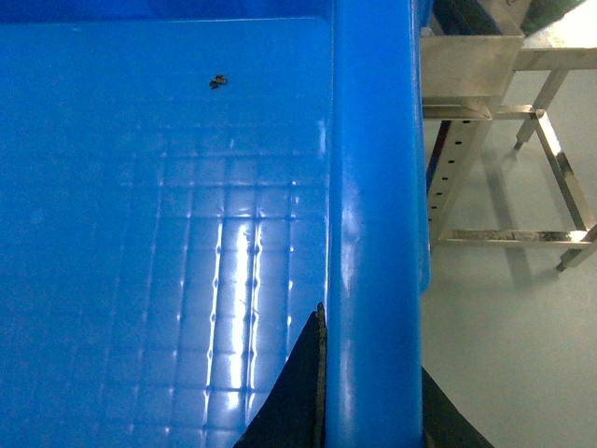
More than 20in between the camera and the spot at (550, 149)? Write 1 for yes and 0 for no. 1
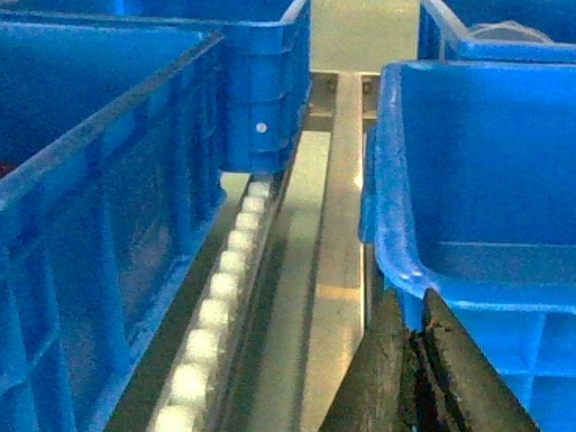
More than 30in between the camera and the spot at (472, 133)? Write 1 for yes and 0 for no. 0
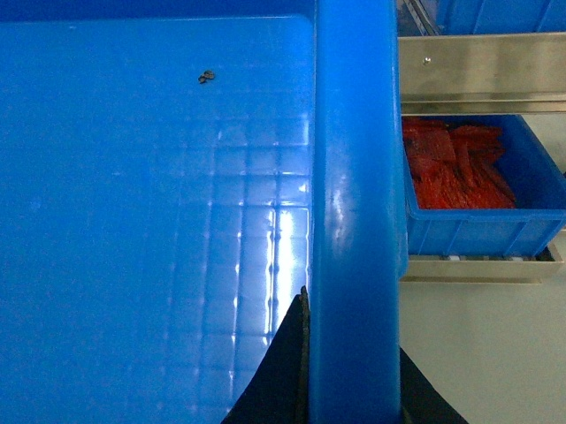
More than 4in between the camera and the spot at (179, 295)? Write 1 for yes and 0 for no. 1
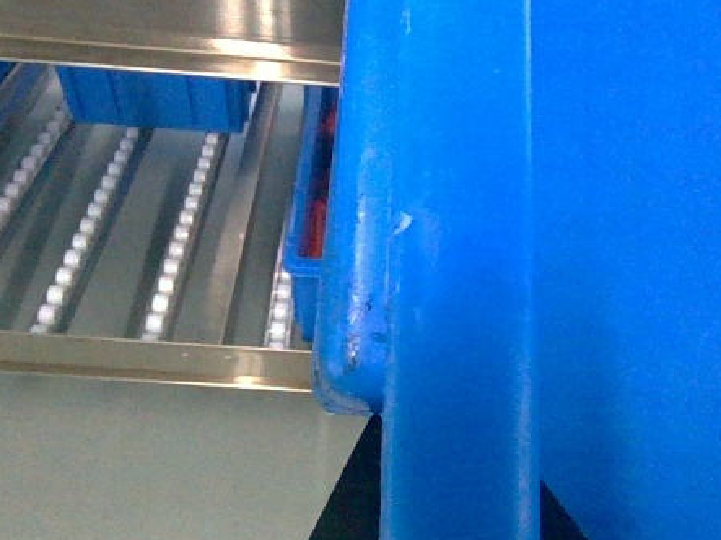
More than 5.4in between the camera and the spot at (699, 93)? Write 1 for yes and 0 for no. 1
